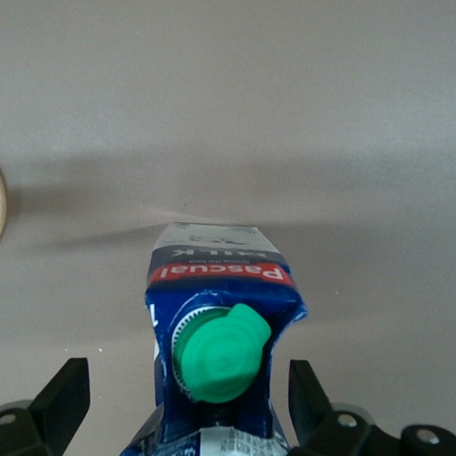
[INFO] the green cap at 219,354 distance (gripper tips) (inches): 1.7
